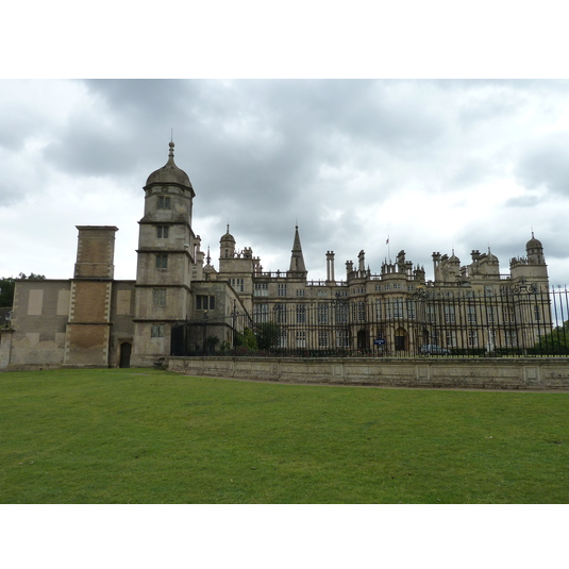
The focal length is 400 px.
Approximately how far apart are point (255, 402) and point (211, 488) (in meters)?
6.22

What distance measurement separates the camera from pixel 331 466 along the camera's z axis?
231 inches

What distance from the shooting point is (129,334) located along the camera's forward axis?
31.0 meters

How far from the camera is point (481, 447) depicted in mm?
6648

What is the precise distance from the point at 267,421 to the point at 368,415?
2.32 m

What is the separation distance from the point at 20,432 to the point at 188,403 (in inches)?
163

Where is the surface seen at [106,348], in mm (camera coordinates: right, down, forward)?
(-13325, 4797, 30223)

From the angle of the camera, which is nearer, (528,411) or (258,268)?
(528,411)

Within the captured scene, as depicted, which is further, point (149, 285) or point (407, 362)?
point (149, 285)

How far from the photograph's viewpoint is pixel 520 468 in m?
5.61

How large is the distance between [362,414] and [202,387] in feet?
24.5

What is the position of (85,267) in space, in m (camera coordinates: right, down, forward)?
(-15.67, -1.33, 31.86)

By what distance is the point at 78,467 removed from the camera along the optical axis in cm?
598

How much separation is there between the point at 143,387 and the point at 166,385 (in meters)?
0.97

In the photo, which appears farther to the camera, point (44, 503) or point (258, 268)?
point (258, 268)

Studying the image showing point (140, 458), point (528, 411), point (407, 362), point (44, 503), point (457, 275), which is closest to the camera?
point (44, 503)

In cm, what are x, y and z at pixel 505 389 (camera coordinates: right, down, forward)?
(685, 327, 1241)

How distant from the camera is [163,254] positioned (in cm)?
3022

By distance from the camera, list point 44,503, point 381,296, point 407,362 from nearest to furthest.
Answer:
point 44,503 < point 407,362 < point 381,296

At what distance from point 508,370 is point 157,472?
1134cm

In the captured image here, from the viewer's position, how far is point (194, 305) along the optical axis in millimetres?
32160

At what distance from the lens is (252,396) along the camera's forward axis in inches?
486

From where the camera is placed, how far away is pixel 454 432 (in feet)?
24.9
